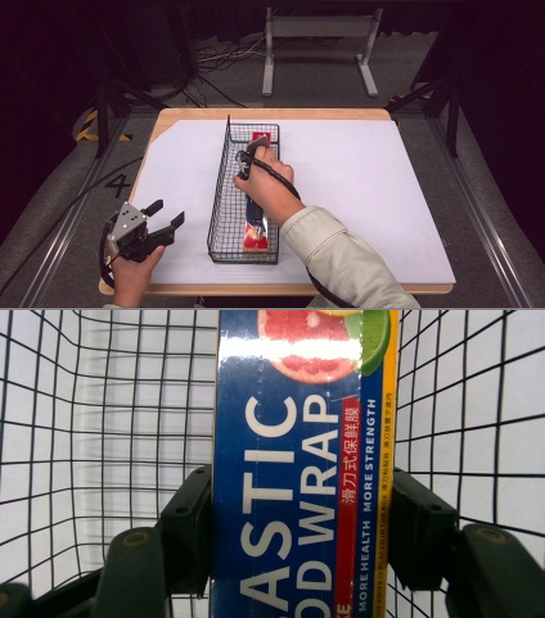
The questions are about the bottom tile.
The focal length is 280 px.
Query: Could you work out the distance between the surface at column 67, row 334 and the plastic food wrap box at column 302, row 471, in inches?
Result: 5.7 inches
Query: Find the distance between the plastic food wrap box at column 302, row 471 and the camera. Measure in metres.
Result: 0.068 metres
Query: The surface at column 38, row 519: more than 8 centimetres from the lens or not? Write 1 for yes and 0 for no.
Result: 1
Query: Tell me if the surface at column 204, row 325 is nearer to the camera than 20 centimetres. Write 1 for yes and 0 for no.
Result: 1
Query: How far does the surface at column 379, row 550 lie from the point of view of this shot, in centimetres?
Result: 6.9 centimetres
